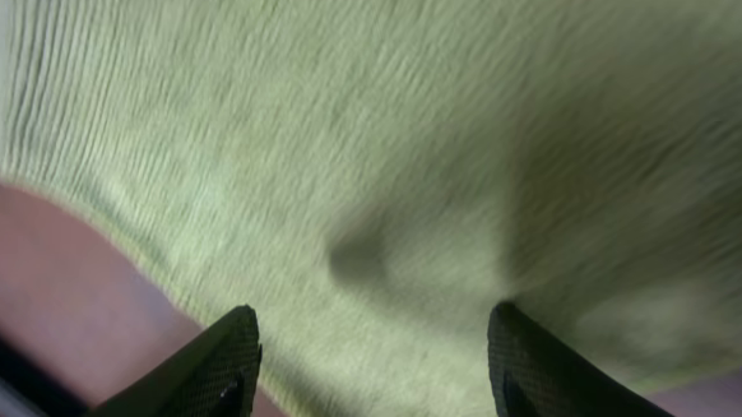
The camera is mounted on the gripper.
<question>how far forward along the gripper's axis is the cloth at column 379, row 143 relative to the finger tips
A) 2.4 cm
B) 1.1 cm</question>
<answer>B</answer>
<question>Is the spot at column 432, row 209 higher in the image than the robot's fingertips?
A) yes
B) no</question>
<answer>A</answer>
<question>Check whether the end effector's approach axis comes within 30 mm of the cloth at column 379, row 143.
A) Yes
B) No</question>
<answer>B</answer>
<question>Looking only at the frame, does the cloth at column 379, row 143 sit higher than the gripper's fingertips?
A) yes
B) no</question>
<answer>A</answer>
